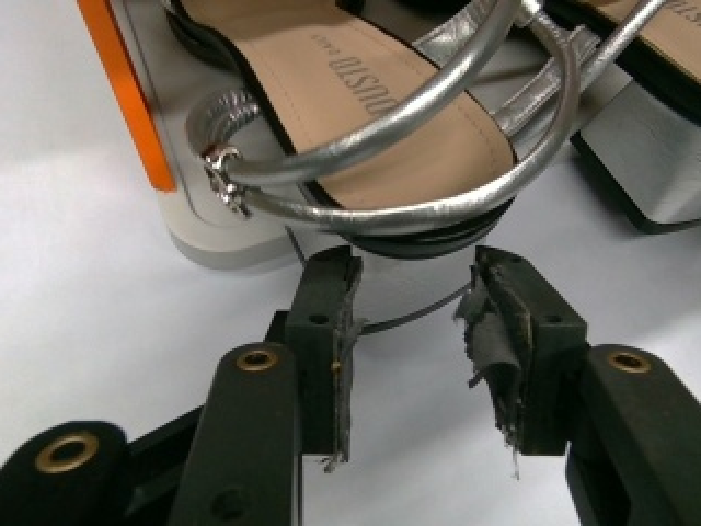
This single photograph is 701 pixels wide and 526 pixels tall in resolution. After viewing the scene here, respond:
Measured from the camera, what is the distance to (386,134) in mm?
80

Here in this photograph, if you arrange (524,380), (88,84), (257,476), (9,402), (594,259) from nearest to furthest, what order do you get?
(257,476) < (524,380) < (9,402) < (594,259) < (88,84)

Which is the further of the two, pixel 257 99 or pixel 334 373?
pixel 257 99

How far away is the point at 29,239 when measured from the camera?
16.2cm

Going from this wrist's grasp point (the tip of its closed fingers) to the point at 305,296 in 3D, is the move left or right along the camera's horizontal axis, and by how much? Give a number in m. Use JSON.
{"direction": "left", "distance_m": 0.023}

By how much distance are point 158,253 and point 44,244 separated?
0.123ft

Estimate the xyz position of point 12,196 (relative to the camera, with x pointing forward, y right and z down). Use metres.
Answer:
(0.169, -0.118, -0.023)

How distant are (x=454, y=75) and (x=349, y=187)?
0.027m

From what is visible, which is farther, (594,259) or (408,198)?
(594,259)

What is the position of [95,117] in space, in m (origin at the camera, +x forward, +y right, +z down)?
(0.188, -0.099, -0.057)

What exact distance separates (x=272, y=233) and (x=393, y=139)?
8.4cm

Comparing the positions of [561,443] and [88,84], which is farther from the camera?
[88,84]

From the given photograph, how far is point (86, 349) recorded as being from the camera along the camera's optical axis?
0.146 metres

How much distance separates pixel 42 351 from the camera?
0.145 metres

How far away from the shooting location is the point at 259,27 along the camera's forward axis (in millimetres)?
131

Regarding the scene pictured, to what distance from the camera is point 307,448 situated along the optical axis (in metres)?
0.078

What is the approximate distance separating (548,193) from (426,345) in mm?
84

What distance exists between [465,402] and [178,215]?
0.359ft

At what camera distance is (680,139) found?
14.3cm

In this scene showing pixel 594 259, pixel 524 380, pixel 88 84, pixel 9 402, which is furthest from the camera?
pixel 88 84

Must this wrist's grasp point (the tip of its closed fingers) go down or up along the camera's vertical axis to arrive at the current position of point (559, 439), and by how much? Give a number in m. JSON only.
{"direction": "down", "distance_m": 0.023}

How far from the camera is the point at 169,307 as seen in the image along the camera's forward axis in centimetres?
15.4

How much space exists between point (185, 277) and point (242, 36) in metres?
0.077

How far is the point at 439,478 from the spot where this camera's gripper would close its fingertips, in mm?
61

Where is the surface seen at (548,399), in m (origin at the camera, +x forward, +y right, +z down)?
(0.074, 0.032, 0.022)

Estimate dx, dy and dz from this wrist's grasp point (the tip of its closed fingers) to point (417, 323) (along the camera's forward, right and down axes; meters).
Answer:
(0.045, 0.007, 0.014)

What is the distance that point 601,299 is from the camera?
166 mm
